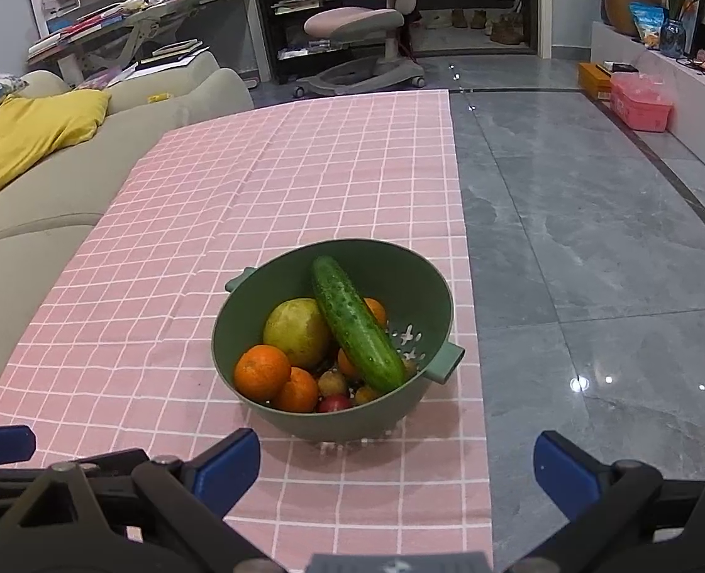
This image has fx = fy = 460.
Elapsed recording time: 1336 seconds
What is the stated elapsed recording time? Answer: 1336 seconds
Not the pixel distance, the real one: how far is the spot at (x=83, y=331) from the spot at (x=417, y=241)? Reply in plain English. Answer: It's about 17.6 inches.
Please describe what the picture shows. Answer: A green colander holding a cucumber and assorted fruit rests on a pink checked tablecloth, with a sofa to the left, a grey tiled floor to the right and gripper jaws in the foreground.
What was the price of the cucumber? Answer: The price of the cucumber cannot be determined from the photo.
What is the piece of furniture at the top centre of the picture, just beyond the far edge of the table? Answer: A swivel chair
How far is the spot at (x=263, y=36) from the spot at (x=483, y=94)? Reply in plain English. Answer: Roughly 54.6 inches in a straight line.
